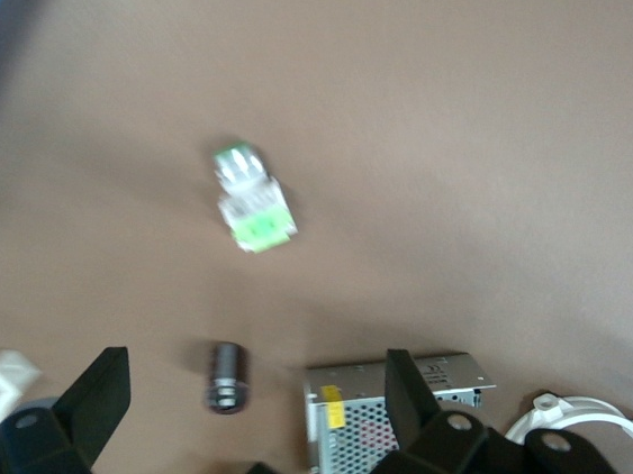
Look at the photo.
Please, the length of the capacitor?
A: 134 millimeters
B: 49 millimeters
C: 81 millimeters
D: 29 millimeters
Answer: B: 49 millimeters
How much is the width of the capacitor?
A: 26 millimeters
B: 43 millimeters
Answer: A: 26 millimeters
What's the distance from my viewpoint to the capacitor?
A: 877 millimeters
B: 276 millimeters
C: 492 millimeters
Answer: B: 276 millimeters
